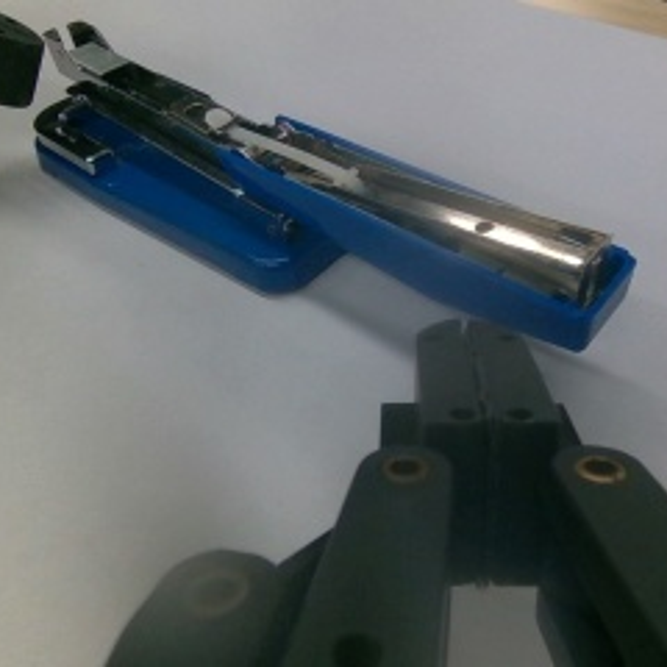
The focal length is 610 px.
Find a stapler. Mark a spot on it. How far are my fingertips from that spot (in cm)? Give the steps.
Where the fingertips would meet: pixel (458, 367), depth ≈ 11.2 cm
Stapler: pixel (270, 198), depth ≈ 16.6 cm
Ahead = object depth − fingertip depth = 16.6 − 11.2 = 5.4 cm
Right of the fingertips ≈ -4.7 cm
Down from the fingertips ≈ -4.3 cm
Straight-line distance = √(ahead² + right² + down²) = √(5.4² + (-4.7)² + (-4.3)²) = 8.4 cm
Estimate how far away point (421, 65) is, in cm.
26.6
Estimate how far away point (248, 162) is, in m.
0.164
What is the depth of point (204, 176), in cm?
18.1
